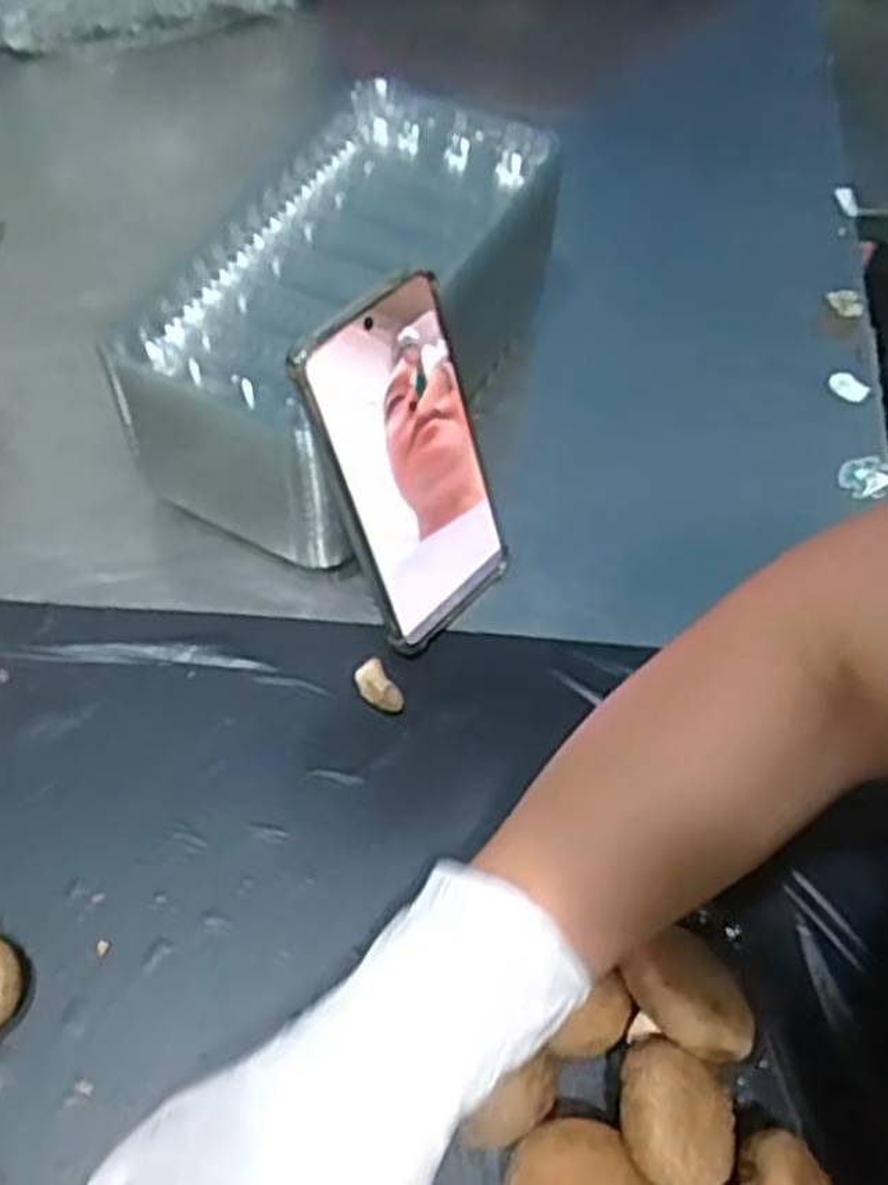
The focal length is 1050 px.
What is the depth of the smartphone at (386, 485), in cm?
44.8
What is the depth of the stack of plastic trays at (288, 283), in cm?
53.6
